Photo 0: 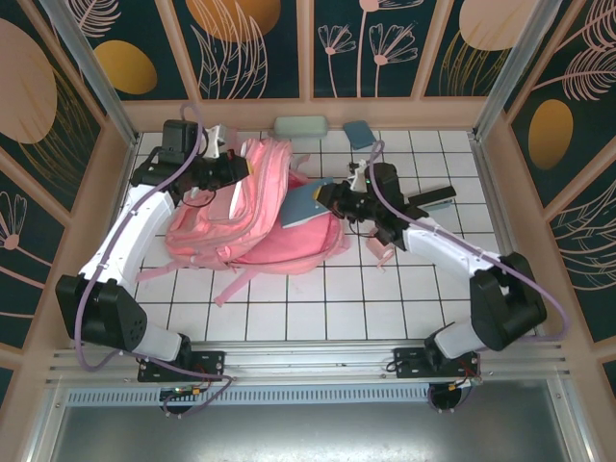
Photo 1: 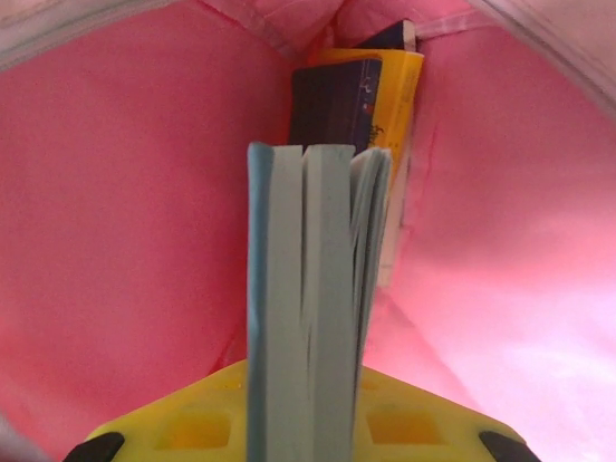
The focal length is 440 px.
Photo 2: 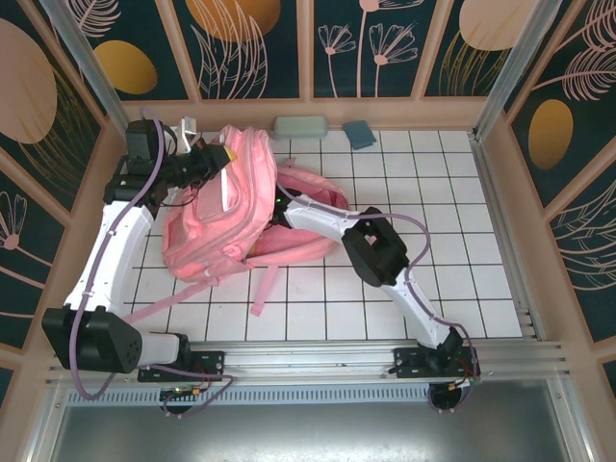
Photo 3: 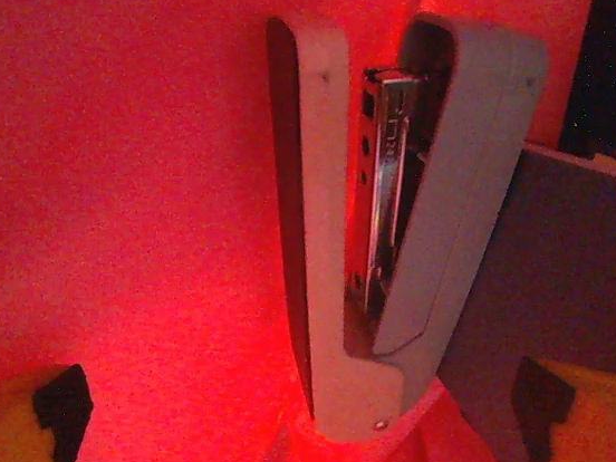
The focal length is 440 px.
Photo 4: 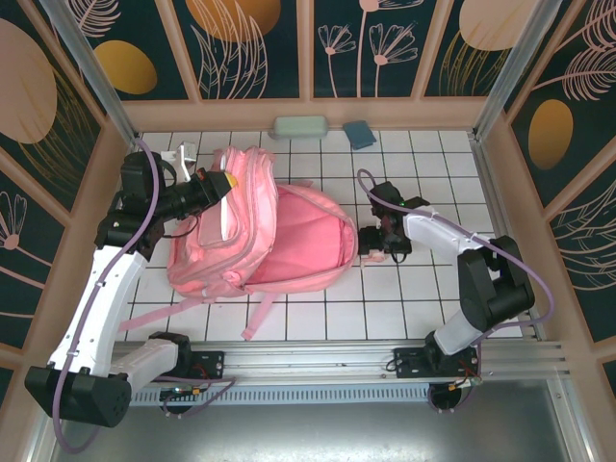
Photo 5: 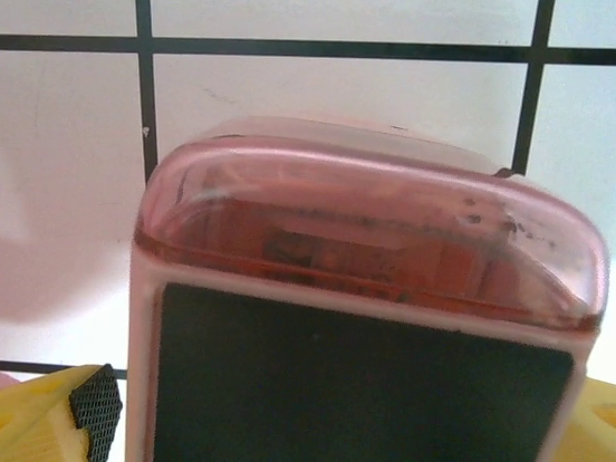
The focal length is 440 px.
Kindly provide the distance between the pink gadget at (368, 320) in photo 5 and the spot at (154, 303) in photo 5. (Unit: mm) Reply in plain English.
Around 27 mm, point to point.

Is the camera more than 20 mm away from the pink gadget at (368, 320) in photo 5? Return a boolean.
True

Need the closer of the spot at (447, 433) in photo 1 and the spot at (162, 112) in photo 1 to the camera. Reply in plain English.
The spot at (447, 433) in photo 1 is nearer the lens.

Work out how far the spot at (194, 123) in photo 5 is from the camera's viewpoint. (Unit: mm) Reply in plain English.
118 mm.

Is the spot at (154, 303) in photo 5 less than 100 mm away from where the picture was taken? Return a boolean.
True

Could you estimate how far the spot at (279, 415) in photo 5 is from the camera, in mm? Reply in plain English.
Close to 59 mm.

